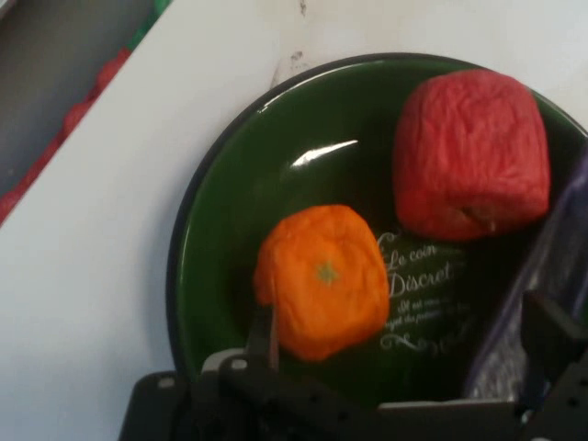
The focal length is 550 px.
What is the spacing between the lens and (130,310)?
25.4cm

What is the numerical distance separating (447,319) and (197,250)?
0.123 metres

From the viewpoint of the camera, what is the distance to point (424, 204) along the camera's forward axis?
23.9 centimetres

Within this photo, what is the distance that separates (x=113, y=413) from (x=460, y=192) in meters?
0.174

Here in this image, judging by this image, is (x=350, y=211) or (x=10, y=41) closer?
(x=350, y=211)

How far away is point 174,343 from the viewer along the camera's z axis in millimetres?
224

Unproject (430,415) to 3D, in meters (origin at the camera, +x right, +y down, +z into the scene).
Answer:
(0.026, 0.037, 0.106)

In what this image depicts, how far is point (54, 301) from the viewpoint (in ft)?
0.828

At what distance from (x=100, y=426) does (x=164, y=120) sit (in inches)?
5.79

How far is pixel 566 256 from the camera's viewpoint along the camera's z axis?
0.775 feet

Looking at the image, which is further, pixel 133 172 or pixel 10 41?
pixel 10 41

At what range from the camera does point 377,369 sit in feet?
0.845

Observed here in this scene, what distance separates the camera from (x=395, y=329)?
264 millimetres

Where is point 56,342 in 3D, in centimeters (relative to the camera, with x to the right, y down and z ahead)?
(-10.5, 5.4, 24.7)

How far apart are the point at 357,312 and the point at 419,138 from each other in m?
0.077

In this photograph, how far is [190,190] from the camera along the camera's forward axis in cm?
25.0

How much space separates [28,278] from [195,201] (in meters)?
0.085

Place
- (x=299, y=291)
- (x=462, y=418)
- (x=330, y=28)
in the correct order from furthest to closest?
(x=330, y=28) → (x=299, y=291) → (x=462, y=418)

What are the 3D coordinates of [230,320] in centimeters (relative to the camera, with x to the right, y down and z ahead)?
(-2.9, 4.5, 25.1)

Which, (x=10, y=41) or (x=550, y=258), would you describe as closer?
(x=550, y=258)

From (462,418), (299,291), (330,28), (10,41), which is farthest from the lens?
(10,41)

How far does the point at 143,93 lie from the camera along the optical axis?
288 millimetres
